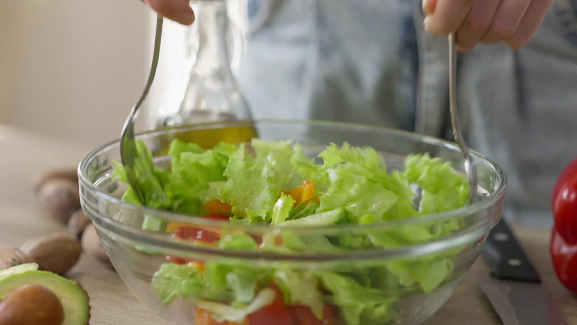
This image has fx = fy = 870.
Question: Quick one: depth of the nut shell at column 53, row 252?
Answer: About 55.9 centimetres.

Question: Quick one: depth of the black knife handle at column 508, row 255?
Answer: About 60.9 centimetres.

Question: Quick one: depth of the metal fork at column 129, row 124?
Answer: About 51.9 centimetres.

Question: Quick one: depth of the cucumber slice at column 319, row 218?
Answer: About 46.5 centimetres.

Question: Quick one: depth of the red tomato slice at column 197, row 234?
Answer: About 41.1 centimetres.

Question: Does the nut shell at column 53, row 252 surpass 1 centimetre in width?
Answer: Yes

